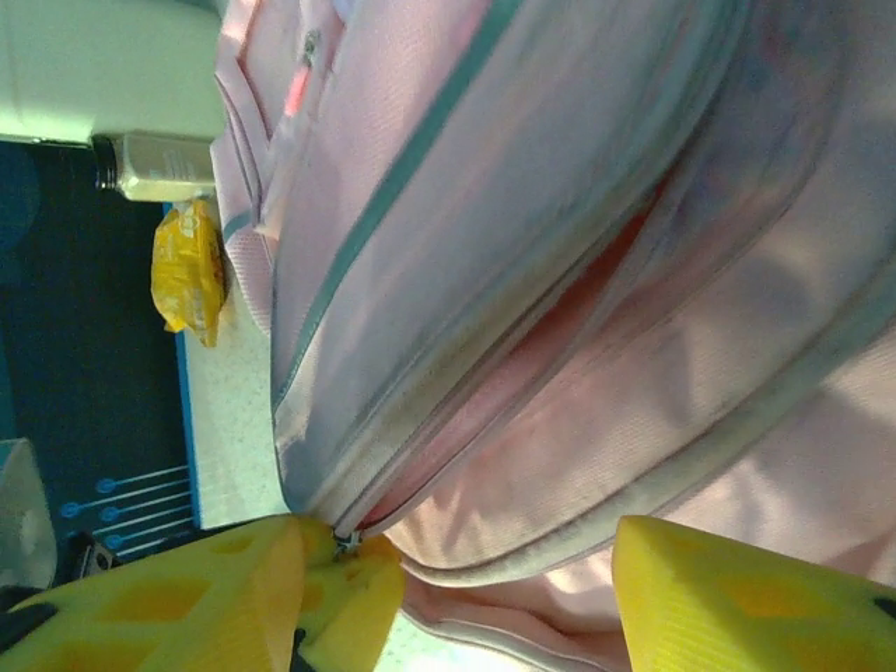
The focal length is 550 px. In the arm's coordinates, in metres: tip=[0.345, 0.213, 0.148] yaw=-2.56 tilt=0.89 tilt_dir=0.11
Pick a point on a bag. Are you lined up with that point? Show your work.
Bag: at (702, 370)
Where the gripper would land if it went straight down: (640, 465)
Offset right in the image ≈ 0.012 m
Offset up in the image ≈ 0.024 m
Image right, in the arm's axes = (cos(yaw), sin(yaw)) = (cos(-2.56), sin(-2.56)) = (-0.836, -0.549)
Image up, in the arm's axes = (-sin(yaw), cos(yaw)) = (0.549, -0.836)
Move = offset right × image right + offset up × image up = 0.012 × (-0.836, -0.549) + 0.024 × (0.549, -0.836) = (0.003, -0.027) m
Target = tip + move = (0.345, 0.213) + (0.003, -0.027) = (0.348, 0.186) m
Distance to move = √(0.003² + (-0.027)²) = 0.027 m
Lined up (within 0.02 m)? 0.027 ≥ 0.02, so no
